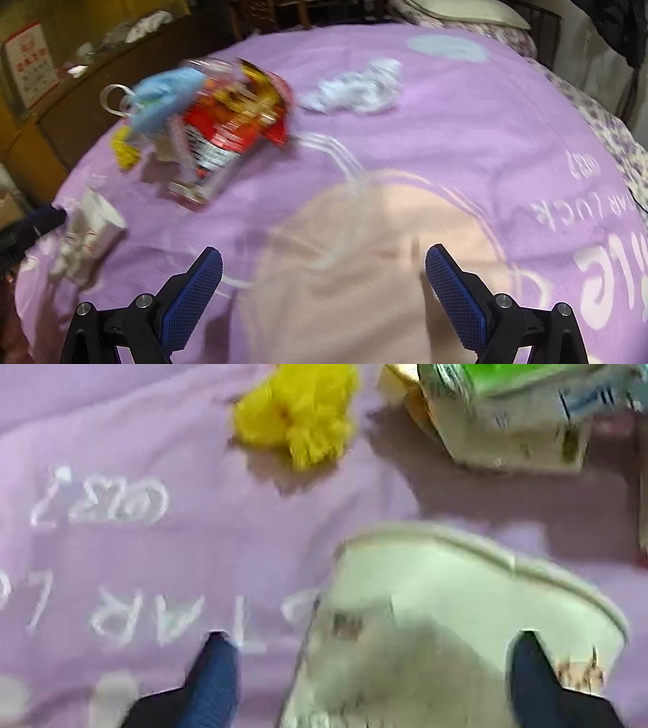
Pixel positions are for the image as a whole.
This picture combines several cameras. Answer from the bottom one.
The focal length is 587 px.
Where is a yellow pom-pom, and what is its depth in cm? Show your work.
Pixel: (302, 402)
Endpoints: (265, 378), (353, 422)
Size in the image = sqrt((353 - 265)^2 + (422 - 378)^2) = 98 px
Physical size: about 3.9 cm
Distance = focal length * physical size / size in the image = 587 * 3.9 / 98 = 23.4 cm
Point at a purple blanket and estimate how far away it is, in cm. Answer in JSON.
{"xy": [12, 440], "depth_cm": 23.3}
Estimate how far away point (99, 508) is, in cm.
21.5
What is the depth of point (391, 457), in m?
0.251
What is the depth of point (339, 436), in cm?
23.4
